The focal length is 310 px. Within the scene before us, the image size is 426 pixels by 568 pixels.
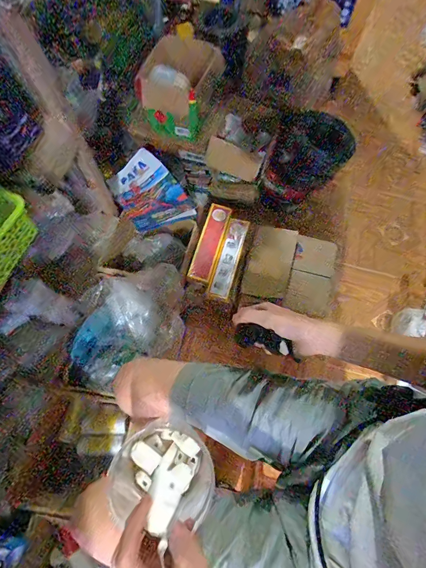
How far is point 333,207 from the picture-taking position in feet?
3.666

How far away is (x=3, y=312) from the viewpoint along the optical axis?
764mm

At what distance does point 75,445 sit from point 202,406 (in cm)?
51.8

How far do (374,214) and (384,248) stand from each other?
0.195 metres

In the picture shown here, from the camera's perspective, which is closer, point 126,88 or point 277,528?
point 277,528

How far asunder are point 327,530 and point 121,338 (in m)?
0.620

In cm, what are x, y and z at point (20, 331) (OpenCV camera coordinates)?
(-48.9, 12.1, 78.5)

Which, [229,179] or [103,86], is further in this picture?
[229,179]

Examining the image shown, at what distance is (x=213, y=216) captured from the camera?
3.489 ft

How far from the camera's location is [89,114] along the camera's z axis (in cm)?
99.7

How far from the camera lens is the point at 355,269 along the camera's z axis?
1.215 metres

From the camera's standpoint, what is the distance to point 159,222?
0.982 meters

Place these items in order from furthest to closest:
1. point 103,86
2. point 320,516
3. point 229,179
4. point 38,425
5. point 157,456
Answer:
point 229,179 → point 103,86 → point 38,425 → point 157,456 → point 320,516

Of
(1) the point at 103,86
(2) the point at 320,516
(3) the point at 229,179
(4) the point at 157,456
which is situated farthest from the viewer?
(3) the point at 229,179

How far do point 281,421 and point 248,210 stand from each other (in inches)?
36.80

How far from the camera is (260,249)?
40.69 inches

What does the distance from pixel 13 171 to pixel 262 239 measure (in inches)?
27.61

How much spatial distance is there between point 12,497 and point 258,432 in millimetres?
614

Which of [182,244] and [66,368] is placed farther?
[182,244]

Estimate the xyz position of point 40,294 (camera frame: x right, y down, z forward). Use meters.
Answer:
(-0.453, 0.028, 0.810)

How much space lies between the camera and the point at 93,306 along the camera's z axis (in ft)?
2.836

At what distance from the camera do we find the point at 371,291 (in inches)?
47.90

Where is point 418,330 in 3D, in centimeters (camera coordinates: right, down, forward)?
(67.0, 15.0, 100.5)
